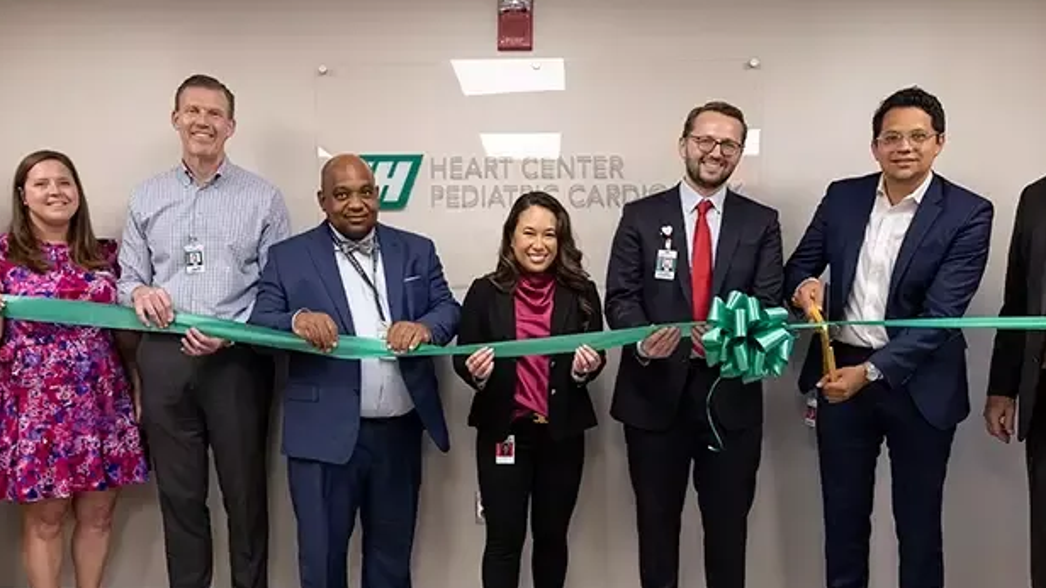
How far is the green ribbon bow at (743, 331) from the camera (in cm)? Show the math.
Edge pixels: (701, 337), (795, 337)
Actual size ≈ 27.3 cm
Apparent size = 795 − 701 = 94 px
Focal length ≈ 980 px
Distance = focal length × actual size ÷ apparent size = 980 × 27.3 ÷ 94 = 284.6 cm
